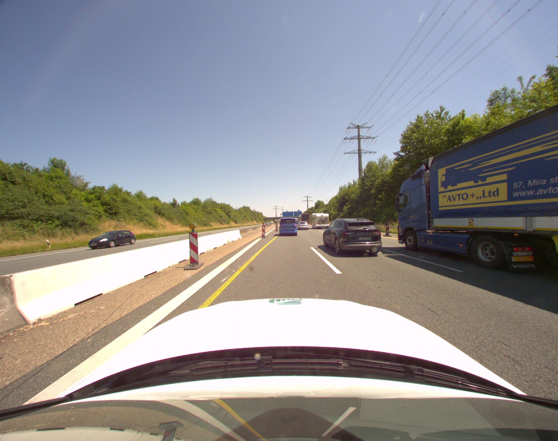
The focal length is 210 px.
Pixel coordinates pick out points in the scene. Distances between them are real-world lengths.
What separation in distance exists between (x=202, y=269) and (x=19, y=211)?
27530mm

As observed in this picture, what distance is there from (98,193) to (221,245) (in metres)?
31.7

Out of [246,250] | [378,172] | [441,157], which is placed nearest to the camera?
[441,157]

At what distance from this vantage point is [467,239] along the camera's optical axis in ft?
22.9

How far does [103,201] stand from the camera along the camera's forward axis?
108 feet

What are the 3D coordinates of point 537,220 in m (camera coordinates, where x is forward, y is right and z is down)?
(5.04, 6.15, 0.03)

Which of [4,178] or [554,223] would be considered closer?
[554,223]

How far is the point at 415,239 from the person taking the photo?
986 cm

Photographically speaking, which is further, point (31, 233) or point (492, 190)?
point (31, 233)

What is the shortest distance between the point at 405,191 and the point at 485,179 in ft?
14.0

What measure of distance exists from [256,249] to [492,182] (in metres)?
9.72

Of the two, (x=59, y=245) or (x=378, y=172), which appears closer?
(x=59, y=245)

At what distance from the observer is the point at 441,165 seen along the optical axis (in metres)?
8.00

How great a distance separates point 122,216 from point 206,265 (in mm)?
38544

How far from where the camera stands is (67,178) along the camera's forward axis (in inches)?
1426

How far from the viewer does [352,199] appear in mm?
57626

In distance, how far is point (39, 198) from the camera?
77.9 feet

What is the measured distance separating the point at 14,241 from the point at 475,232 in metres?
33.5

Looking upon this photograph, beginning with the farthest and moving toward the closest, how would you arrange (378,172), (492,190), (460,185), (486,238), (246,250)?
1. (378,172)
2. (246,250)
3. (460,185)
4. (486,238)
5. (492,190)

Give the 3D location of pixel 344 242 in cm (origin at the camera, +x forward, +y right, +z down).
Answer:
(852, 253, 93)

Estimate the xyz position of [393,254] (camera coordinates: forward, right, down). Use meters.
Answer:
(9.01, 4.76, 1.50)

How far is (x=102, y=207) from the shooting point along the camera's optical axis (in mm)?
32616

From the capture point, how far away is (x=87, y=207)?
29.3m
